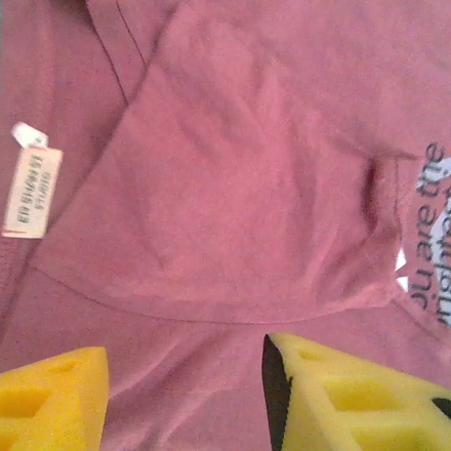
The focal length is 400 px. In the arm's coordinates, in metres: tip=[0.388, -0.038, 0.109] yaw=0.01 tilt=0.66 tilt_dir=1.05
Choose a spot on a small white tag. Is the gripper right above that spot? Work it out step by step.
Small white tag: at (26, 133)
Spot straight below the gripper: (111, 305)
Offset right in the picture ≈ -0.038 m
Offset up in the picture ≈ 0.074 m
Picture right, in the arm's axes = (cos(yaw), sin(yaw)) = (cos(0.01), sin(0.01)) = (1.000, 0.010)
Picture up, in the arm's axes = (-sin(yaw), cos(yaw)) = (-0.010, 1.000)
Move = offset right × picture right + offset up × picture up = -0.038 × (1.000, 0.010) + 0.074 × (-0.010, 1.000) = (-0.039, 0.074) m
New position = tip + move = (0.388, -0.038) + (-0.039, 0.074) = (0.349, 0.036) m
Length of the move = √((-0.039)² + 0.074²) = 0.084 m
Lined up (within 0.02 m)? 0.084 ≥ 0.02, so no
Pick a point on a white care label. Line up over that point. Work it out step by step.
White care label: at (37, 168)
Spot straight below the gripper: (111, 305)
Offset right in the picture ≈ -0.032 m
Offset up in the picture ≈ 0.060 m
Picture right, in the arm's axes = (cos(yaw), sin(yaw)) = (cos(0.01), sin(0.01)) = (1.000, 0.010)
Picture up, in the arm's axes = (-sin(yaw), cos(yaw)) = (-0.010, 1.000)
Move = offset right × picture right + offset up × picture up = -0.032 × (1.000, 0.010) + 0.060 × (-0.010, 1.000) = (-0.033, 0.060) m
New position = tip + move = (0.388, -0.038) + (-0.033, 0.060) = (0.355, 0.022) m
Length of the move = √((-0.033)² + 0.060²) = 0.068 m
Lined up before moving (within 0.02 m)? 0.068 ≥ 0.02, so no
